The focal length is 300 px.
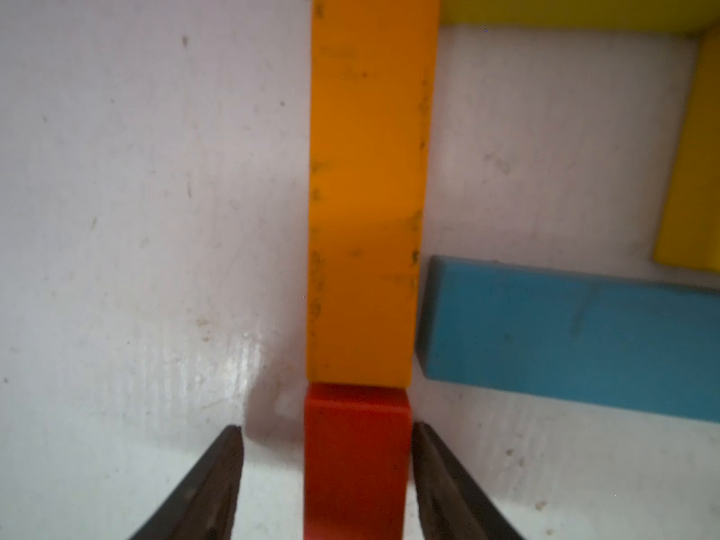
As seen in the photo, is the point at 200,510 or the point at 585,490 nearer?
the point at 200,510

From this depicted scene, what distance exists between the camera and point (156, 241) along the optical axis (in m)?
0.089

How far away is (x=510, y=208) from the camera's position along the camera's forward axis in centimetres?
8.7

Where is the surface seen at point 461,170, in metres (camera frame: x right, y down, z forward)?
(0.027, -0.026, 0.086)

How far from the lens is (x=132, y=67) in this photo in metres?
0.080

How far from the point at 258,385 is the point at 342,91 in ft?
0.280

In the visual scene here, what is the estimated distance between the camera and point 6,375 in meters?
0.096

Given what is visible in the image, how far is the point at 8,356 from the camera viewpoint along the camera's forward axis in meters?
0.095

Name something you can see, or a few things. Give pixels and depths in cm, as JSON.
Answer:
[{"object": "red block", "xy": [355, 462], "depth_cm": 8.5}, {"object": "orange bar", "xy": [364, 187], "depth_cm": 7.4}, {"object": "teal-blue bar", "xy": [591, 336], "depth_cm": 8.0}]

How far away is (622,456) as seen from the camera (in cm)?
10.1

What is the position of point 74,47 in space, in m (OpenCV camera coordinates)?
(-0.081, -0.059, 0.079)

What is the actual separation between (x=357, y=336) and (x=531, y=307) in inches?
1.72

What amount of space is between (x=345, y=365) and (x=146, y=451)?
3.30 inches

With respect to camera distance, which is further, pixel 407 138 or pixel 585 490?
pixel 585 490

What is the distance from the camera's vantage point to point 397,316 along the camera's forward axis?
0.261 ft

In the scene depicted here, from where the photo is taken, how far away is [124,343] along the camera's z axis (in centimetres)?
9.5

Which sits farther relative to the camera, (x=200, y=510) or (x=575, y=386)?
(x=575, y=386)

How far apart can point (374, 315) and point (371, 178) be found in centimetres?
3.2
